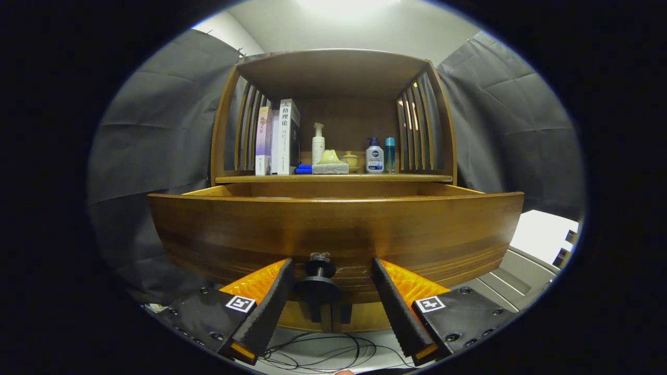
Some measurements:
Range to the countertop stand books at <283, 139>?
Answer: 17.4 inches
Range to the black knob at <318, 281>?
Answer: 4.4 inches
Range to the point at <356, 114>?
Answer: 24.4 inches
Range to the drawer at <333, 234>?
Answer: 5.5 inches
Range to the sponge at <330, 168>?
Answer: 12.5 inches
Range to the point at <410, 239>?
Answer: 5.6 inches
